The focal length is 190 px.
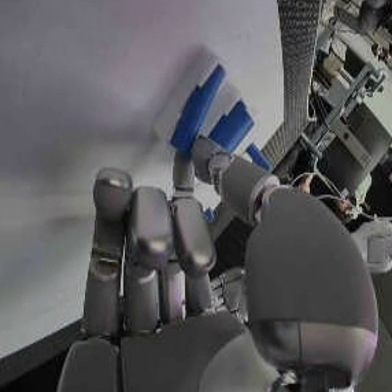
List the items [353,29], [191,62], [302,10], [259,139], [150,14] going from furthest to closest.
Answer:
1. [353,29]
2. [259,139]
3. [302,10]
4. [191,62]
5. [150,14]

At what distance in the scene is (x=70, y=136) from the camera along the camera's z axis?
7.7cm

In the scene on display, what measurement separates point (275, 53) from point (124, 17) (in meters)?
0.14

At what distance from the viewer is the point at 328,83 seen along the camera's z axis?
92.7cm

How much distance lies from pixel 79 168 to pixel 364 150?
136.5 cm

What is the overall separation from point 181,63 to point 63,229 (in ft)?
0.38

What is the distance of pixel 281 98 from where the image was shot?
0.775 ft

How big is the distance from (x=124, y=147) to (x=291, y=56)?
0.682ft

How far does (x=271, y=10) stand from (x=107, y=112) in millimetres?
126

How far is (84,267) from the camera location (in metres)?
0.16

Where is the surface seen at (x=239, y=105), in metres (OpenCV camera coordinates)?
(0.032, -0.057, 0.133)

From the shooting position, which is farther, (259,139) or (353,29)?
(353,29)

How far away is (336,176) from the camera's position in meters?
0.96

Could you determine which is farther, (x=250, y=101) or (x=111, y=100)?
(x=250, y=101)

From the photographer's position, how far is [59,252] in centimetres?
12.0

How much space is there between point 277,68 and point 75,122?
0.619ft

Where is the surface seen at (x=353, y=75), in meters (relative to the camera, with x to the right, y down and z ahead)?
(1.153, -0.749, 0.958)

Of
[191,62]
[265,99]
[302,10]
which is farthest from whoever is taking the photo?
[265,99]

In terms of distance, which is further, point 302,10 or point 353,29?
point 353,29

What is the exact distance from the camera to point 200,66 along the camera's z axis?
0.10 meters

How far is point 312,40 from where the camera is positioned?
19.2 centimetres

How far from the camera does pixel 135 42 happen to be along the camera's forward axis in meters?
0.07

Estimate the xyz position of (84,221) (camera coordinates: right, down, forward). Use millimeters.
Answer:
(-83, 14, 122)
